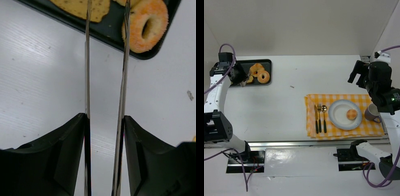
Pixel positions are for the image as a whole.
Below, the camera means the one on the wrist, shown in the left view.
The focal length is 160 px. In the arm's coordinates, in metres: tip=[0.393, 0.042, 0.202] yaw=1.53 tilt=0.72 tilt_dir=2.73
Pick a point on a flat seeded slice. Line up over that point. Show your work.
Flat seeded slice: at (82, 6)
Where the gripper would land: (80, 88)
Gap right in the picture ≈ 0.004 m
Gap up in the picture ≈ 0.142 m
Picture right, in the arm's axes = (cos(yaw), sin(yaw)) = (cos(1.53), sin(1.53)) = (0.041, 0.999)
Picture up, in the arm's axes = (-sin(yaw), cos(yaw)) = (-0.999, 0.041)
Move = gap right × picture right + gap up × picture up = 0.004 × (0.041, 0.999) + 0.142 × (-0.999, 0.041) = (-0.142, 0.010) m
Target = tip + move = (0.393, 0.042) + (-0.142, 0.010) = (0.251, 0.052) m
Length of the move = √((-0.142)² + 0.010²) = 0.142 m
Lined up before moving (within 0.02 m)? 0.142 ≥ 0.02, so no
